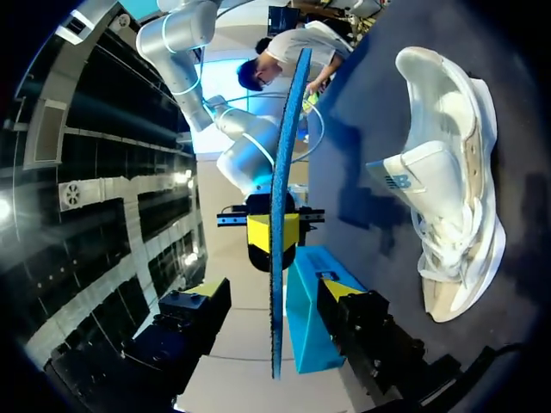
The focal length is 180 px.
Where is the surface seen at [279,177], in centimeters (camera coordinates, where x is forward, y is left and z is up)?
(8.7, -0.3, 1.6)

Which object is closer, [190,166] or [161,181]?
[161,181]

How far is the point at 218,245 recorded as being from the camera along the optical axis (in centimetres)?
267.1

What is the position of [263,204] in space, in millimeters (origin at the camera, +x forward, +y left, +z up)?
(234, 13, 8)

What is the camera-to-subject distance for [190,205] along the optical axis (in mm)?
6426

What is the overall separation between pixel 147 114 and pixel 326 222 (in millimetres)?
5571

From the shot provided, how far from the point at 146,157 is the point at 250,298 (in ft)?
15.056

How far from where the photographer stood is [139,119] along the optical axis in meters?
3.412

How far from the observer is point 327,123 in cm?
62.9

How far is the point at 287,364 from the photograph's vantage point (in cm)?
140.6

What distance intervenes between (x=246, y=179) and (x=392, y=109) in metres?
0.337

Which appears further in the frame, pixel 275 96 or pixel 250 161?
pixel 275 96

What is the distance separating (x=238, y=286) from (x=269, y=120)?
8.226ft

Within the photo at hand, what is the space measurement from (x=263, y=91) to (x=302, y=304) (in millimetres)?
2131

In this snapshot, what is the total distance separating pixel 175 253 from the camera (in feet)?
18.362

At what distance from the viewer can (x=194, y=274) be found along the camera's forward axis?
22.094 feet

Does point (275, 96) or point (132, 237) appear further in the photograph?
point (132, 237)

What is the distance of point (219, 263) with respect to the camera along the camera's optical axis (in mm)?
2676

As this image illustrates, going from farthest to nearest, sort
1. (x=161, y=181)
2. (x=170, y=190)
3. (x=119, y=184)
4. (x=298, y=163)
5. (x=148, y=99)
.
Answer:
(x=170, y=190), (x=161, y=181), (x=148, y=99), (x=119, y=184), (x=298, y=163)

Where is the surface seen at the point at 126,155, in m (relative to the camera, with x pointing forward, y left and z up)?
(3.302, 3.690, 1.392)

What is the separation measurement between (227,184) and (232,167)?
6.717 feet

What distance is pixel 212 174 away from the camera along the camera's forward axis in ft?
7.416

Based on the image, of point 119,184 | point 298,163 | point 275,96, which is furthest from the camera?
point 119,184
